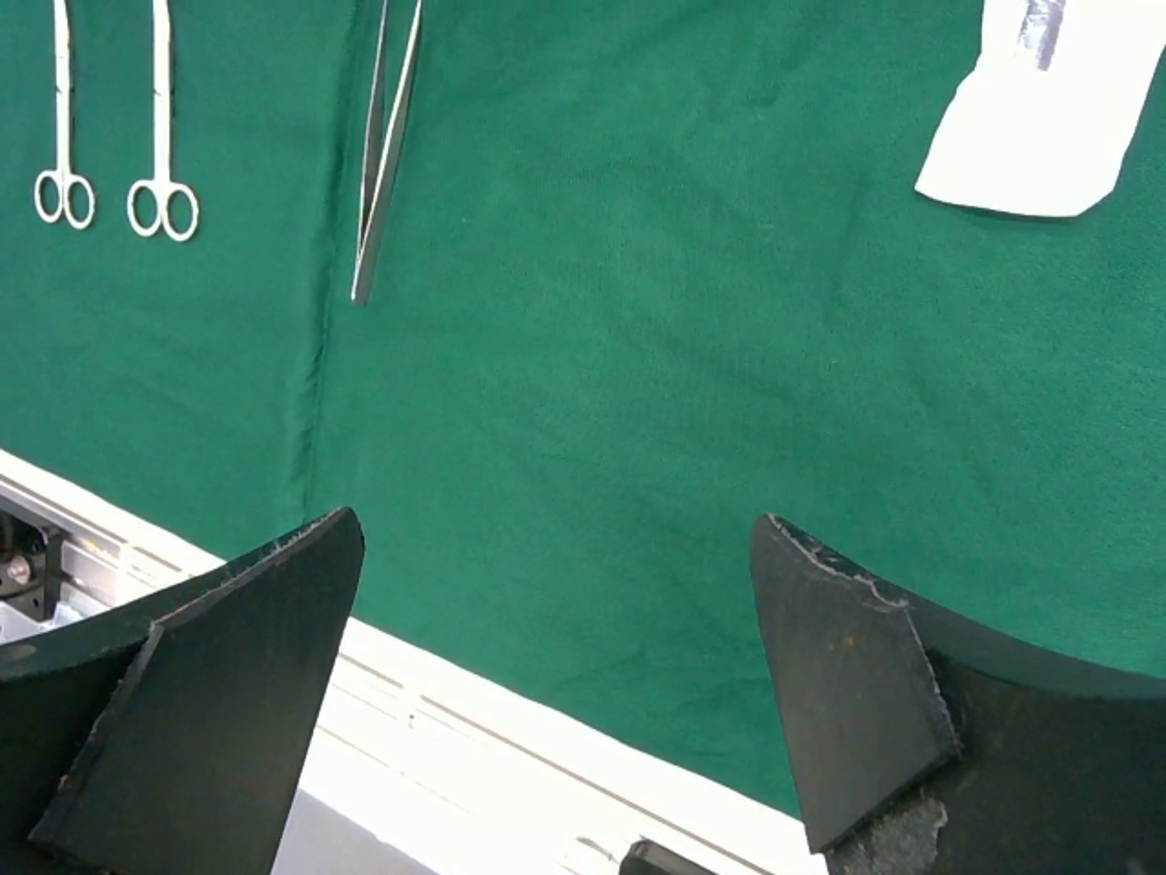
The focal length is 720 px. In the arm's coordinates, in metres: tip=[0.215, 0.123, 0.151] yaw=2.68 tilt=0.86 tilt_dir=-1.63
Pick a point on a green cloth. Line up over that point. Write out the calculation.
Green cloth: pixel (675, 310)
Where the gripper would land: (716, 453)
Gap right in the picture ≈ -0.017 m
Gap up in the picture ≈ 0.054 m
Picture right, in the arm's axes = (cos(yaw), sin(yaw)) = (cos(2.68), sin(2.68)) = (-0.895, 0.445)
Picture up, in the arm's axes = (-sin(yaw), cos(yaw)) = (-0.445, -0.895)
Move = gap right × picture right + gap up × picture up = -0.017 × (-0.895, 0.445) + 0.054 × (-0.445, -0.895) = (-0.009, -0.056) m
Goal = tip + move = (0.215, 0.123) + (-0.009, -0.056) = (0.206, 0.067) m
Distance to move = √((-0.009)² + (-0.056)²) = 0.057 m
Lined up already (within 0.02 m)? 0.057 ≥ 0.02, so no
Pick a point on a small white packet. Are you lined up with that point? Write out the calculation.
Small white packet: pixel (1033, 135)
Where the gripper would land: (716, 453)
Gap right in the picture ≈ 0.097 m
Gap up in the picture ≈ 0.103 m
Picture right, in the arm's axes = (cos(yaw), sin(yaw)) = (cos(2.68), sin(2.68)) = (-0.895, 0.445)
Picture up, in the arm's axes = (-sin(yaw), cos(yaw)) = (-0.445, -0.895)
Move = gap right × picture right + gap up × picture up = 0.097 × (-0.895, 0.445) + 0.103 × (-0.445, -0.895) = (-0.133, -0.049) m
Goal = tip + move = (0.215, 0.123) + (-0.133, -0.049) = (0.082, 0.074) m
Distance to move = √((-0.133)² + (-0.049)²) = 0.142 m
Lined up (within 0.02 m)? 0.142 ≥ 0.02, so no
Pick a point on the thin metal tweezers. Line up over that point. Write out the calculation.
Thin metal tweezers: pixel (383, 141)
Where the gripper would land: (716, 453)
Gap right in the picture ≈ -0.150 m
Gap up in the picture ≈ 0.131 m
Picture right, in the arm's axes = (cos(yaw), sin(yaw)) = (cos(2.68), sin(2.68)) = (-0.895, 0.445)
Picture up, in the arm's axes = (-sin(yaw), cos(yaw)) = (-0.445, -0.895)
Move = gap right × picture right + gap up × picture up = -0.150 × (-0.895, 0.445) + 0.131 × (-0.445, -0.895) = (0.076, -0.184) m
Goal = tip + move = (0.215, 0.123) + (0.076, -0.184) = (0.291, -0.061) m
Distance to move = √(0.076² + (-0.184)²) = 0.199 m
Lined up already (within 0.02 m)? 0.199 ≥ 0.02, so no
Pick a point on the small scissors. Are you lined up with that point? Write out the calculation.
Small scissors: pixel (62, 177)
Where the gripper would land: (716, 453)
Gap right in the picture ≈ -0.380 m
Gap up in the picture ≈ 0.139 m
Picture right, in the arm's axes = (cos(yaw), sin(yaw)) = (cos(2.68), sin(2.68)) = (-0.895, 0.445)
Picture up, in the arm's axes = (-sin(yaw), cos(yaw)) = (-0.445, -0.895)
Move = gap right × picture right + gap up × picture up = -0.380 × (-0.895, 0.445) + 0.139 × (-0.445, -0.895) = (0.278, -0.294) m
Goal = tip + move = (0.215, 0.123) + (0.278, -0.294) = (0.493, -0.171) m
Distance to move = √(0.278² + (-0.294)²) = 0.405 m
Lined up (within 0.02 m)? 0.405 ≥ 0.02, so no
